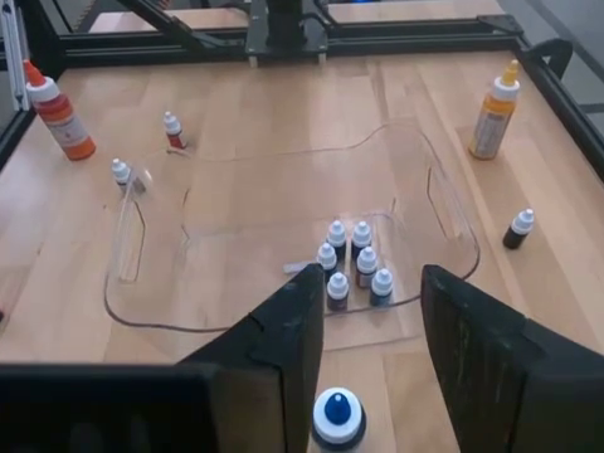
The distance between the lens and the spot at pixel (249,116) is 56.5 centimetres.
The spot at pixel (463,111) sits 55.0 centimetres from the camera.
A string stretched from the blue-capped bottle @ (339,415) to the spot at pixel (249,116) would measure 43.4 centimetres.
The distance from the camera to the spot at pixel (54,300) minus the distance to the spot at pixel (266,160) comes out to -11.0 centimetres.
